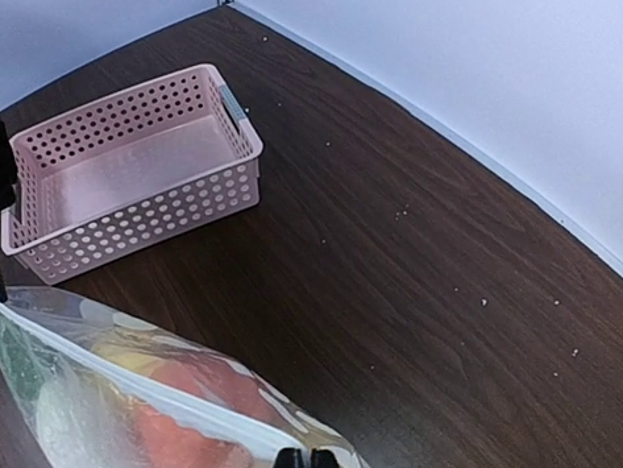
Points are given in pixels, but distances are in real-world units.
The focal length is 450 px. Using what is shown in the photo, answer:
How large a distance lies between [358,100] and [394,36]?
109 millimetres

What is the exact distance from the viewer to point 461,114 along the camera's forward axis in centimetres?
57.1

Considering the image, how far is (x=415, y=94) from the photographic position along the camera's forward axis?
619 millimetres

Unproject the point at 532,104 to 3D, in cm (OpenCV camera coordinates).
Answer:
(26.2, -15.2, 47.1)

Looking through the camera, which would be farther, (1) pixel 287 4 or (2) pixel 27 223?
(1) pixel 287 4

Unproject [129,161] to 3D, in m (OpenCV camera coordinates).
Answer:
(-0.244, -0.097, 0.561)

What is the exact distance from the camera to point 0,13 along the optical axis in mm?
598

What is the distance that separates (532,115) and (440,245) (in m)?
0.199

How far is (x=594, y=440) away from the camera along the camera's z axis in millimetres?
335

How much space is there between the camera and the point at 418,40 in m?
0.562

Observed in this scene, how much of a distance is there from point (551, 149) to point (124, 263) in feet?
1.694

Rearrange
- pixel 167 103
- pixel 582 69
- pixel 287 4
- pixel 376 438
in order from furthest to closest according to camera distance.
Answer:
pixel 287 4, pixel 167 103, pixel 582 69, pixel 376 438

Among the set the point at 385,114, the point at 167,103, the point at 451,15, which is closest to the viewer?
the point at 451,15

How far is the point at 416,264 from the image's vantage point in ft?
1.511

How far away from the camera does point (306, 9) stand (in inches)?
28.26

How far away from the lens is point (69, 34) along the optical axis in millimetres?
715

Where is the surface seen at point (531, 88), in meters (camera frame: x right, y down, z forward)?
(0.258, -0.169, 0.461)

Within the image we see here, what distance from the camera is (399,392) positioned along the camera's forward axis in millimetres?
380

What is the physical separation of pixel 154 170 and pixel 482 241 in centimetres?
41.0

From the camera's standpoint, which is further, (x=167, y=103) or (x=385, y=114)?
(x=385, y=114)

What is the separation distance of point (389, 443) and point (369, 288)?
157mm

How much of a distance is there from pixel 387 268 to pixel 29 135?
48.2cm
